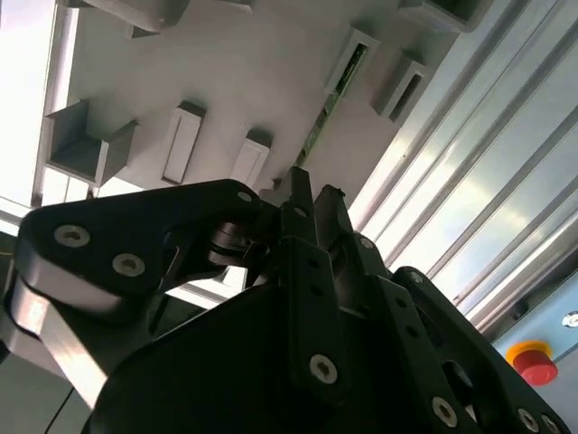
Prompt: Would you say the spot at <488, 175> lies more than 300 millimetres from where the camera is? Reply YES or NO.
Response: NO

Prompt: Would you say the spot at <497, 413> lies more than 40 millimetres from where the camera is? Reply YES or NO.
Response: YES

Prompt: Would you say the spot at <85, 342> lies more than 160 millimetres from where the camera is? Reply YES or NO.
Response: NO

